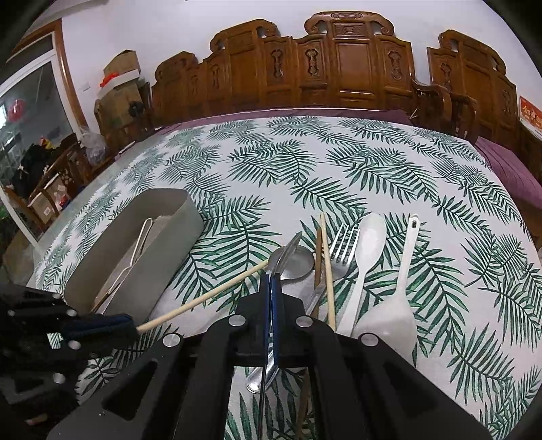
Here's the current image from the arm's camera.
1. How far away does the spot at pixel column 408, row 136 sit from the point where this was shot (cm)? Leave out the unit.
39.2
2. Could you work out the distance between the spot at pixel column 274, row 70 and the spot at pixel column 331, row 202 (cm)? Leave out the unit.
122.2
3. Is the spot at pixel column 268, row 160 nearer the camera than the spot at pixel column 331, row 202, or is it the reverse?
spot at pixel column 331, row 202
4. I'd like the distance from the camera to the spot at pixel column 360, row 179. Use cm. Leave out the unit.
29.0
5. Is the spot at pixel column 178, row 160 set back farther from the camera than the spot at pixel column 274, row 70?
No.
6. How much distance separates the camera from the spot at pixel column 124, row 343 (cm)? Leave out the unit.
10.1
